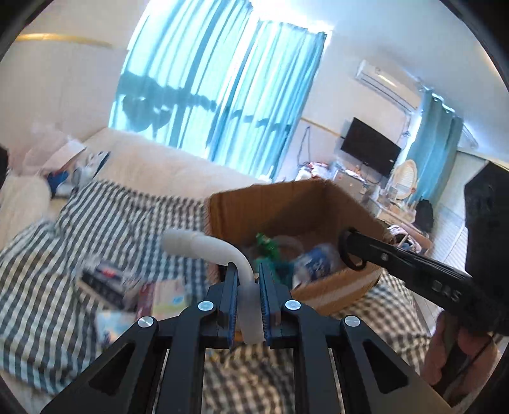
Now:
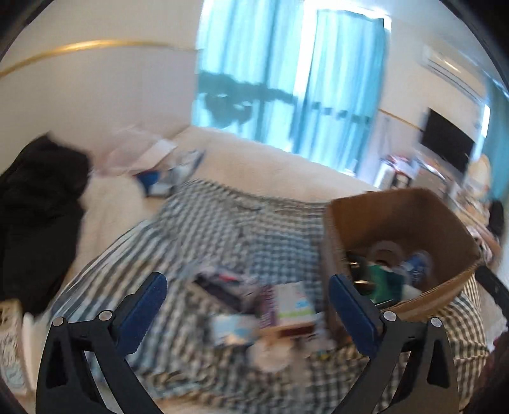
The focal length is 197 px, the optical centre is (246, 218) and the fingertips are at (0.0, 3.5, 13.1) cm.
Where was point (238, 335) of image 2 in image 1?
[118, 331]
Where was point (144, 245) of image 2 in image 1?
[39, 241]
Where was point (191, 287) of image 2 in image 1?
[80, 284]
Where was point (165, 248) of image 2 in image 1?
[57, 244]
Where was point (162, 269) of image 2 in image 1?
[51, 265]
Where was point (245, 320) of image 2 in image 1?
[127, 317]
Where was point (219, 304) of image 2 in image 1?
[105, 302]
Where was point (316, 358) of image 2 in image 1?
[207, 359]
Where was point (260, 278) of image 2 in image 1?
[146, 276]
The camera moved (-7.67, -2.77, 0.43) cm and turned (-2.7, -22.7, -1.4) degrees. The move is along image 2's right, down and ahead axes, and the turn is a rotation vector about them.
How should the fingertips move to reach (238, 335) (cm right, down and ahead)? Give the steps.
Match in image 1: (118, 331)
Lens distortion: too large to triangulate
Depth by eye ≈ 25.7 cm
Right of the camera ≈ -1.3 cm
Down from the camera ≈ 17.5 cm
From the fingertips = (right, down, depth) - fingertips = (-1.3, 17.5, 25.7) - (0.0, 3.5, 13.1) = (-1.3, 14.0, 12.6) cm
Between the fingers? no
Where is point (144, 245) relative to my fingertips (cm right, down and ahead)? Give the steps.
Match in image 1: (39, 241)
Lens distortion: too large to triangulate
Depth by eye ≈ 29.4 cm
Right of the camera ≈ -17.0 cm
Down from the camera ≈ 4.4 cm
From the fingertips = (right, down, depth) - fingertips = (-17.0, 4.4, 29.4) - (0.0, 3.5, 13.1) = (-17.0, 0.9, 16.3) cm
Between the fingers? no
